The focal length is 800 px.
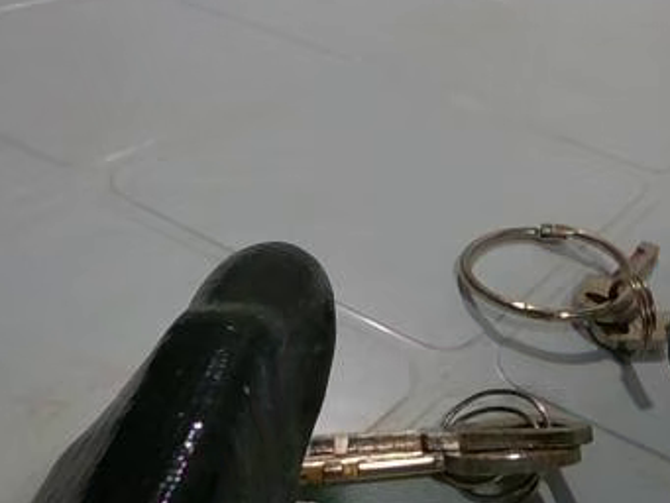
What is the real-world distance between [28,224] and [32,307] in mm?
30

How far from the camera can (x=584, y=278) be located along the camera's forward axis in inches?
7.48

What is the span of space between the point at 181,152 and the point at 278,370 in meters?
0.153

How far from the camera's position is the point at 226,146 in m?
0.228

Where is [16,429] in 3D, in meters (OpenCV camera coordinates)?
(-0.054, 0.030, 0.146)

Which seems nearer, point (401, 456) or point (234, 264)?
point (234, 264)

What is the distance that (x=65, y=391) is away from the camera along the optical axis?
153 mm

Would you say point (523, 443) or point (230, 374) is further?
point (523, 443)

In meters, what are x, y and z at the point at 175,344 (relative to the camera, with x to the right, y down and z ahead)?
(-0.014, 0.008, 0.075)

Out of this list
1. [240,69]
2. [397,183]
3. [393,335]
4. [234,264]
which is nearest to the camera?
[234,264]

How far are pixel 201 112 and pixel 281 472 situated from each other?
0.175 m

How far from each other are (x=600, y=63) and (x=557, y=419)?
19.3 centimetres

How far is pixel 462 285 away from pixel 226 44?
147 millimetres

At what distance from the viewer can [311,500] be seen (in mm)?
140

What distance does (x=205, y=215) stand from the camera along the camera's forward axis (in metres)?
0.201

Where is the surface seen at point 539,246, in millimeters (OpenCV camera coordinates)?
(52, -1, 199)

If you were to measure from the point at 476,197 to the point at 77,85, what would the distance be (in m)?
0.126

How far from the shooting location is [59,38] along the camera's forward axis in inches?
11.02

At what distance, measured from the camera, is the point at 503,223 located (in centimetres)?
20.4

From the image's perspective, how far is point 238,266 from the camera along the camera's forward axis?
0.095 meters

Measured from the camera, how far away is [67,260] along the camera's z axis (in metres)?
0.184

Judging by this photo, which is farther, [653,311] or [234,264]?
[653,311]

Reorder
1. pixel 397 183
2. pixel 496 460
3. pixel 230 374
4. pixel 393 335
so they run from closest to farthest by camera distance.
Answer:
1. pixel 230 374
2. pixel 496 460
3. pixel 393 335
4. pixel 397 183
